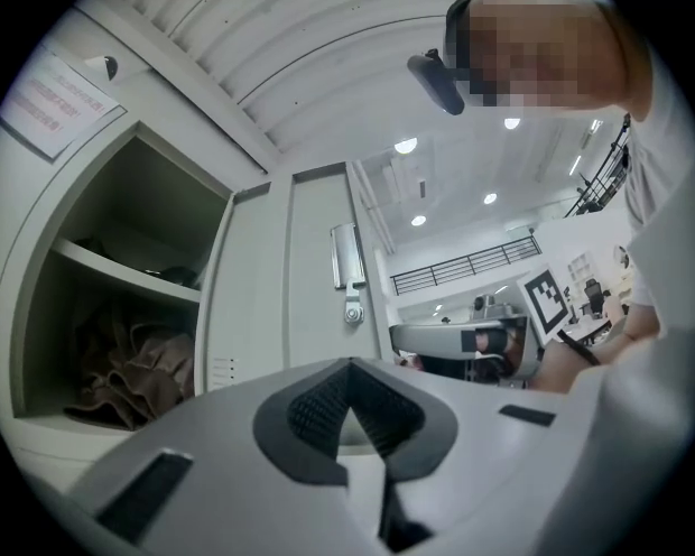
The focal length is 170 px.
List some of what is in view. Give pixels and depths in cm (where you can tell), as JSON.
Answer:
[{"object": "crumpled cloth", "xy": [133, 373]}, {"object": "door", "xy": [288, 284], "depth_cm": 21.4}]

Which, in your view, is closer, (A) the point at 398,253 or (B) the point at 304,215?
(B) the point at 304,215

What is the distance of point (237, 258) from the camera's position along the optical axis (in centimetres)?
24.5

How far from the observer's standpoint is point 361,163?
334.3cm

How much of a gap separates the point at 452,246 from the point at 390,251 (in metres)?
2.191

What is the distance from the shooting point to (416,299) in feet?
17.549

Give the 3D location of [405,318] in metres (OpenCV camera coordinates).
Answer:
(2.202, 1.562, 6.168)

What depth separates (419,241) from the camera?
580.2 centimetres

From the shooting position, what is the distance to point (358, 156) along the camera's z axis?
970 millimetres

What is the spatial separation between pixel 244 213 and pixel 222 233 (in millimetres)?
58

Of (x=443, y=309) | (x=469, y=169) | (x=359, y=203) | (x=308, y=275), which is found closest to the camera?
(x=308, y=275)

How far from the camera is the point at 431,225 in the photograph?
520.1 cm

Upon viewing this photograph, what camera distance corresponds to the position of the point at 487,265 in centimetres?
464.9

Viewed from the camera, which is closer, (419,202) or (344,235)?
(344,235)

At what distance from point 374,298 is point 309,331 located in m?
0.083

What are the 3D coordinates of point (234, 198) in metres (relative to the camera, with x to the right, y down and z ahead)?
(-0.233, -0.165, 0.295)

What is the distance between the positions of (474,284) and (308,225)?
6.081 m

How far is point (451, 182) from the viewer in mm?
3702
